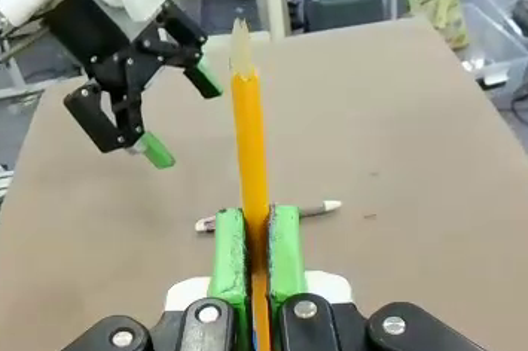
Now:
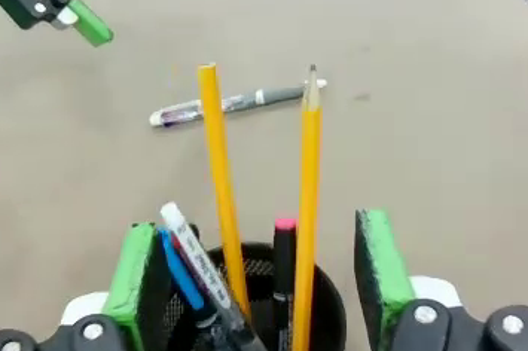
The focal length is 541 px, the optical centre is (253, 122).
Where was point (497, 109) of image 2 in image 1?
[476, 228]
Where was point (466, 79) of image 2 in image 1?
[452, 202]
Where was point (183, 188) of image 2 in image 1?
hidden
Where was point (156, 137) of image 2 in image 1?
[199, 241]
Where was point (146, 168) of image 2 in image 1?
[191, 266]
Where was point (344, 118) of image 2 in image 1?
[352, 233]
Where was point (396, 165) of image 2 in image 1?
[392, 273]
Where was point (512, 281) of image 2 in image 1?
out of view
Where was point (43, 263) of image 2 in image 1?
hidden
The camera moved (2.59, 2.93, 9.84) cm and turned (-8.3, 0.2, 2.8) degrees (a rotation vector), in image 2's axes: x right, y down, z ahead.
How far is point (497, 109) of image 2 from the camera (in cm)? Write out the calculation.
Match in image 1: (476, 228)
Lens distortion: too large to triangulate
Estimated depth: about 37.0 cm
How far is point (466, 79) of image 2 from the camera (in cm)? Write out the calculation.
Match in image 1: (452, 202)
Lens distortion: too large to triangulate
Estimated depth: about 39.6 cm
